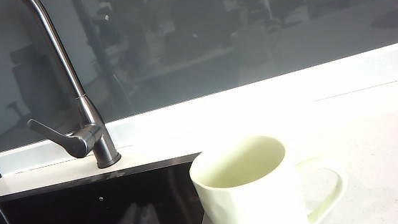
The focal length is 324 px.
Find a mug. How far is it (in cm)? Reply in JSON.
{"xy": [255, 197], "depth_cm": 25.4}
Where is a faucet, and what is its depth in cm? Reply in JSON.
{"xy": [91, 114], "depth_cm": 60.5}
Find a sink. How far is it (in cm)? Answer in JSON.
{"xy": [84, 214], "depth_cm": 56.5}
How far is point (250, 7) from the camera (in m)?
0.56
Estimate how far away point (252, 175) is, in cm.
31.9
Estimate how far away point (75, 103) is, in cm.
60.5
